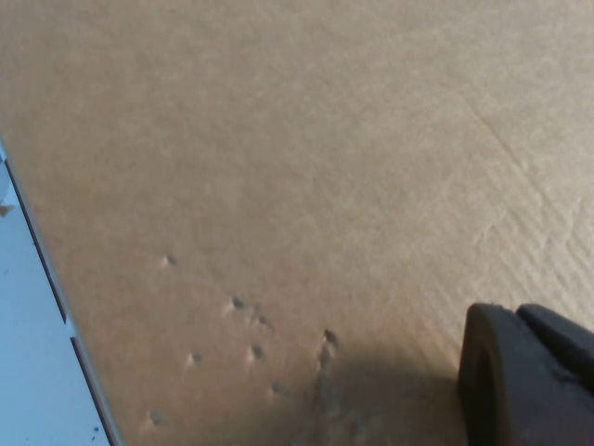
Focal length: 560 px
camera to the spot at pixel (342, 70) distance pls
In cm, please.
16.8cm
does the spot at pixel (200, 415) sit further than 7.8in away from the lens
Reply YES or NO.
NO
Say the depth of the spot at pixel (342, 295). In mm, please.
132mm
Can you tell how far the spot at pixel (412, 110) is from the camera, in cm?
16.5cm
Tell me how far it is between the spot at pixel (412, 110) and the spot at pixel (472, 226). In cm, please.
3.9cm
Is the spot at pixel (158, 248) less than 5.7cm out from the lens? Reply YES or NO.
NO
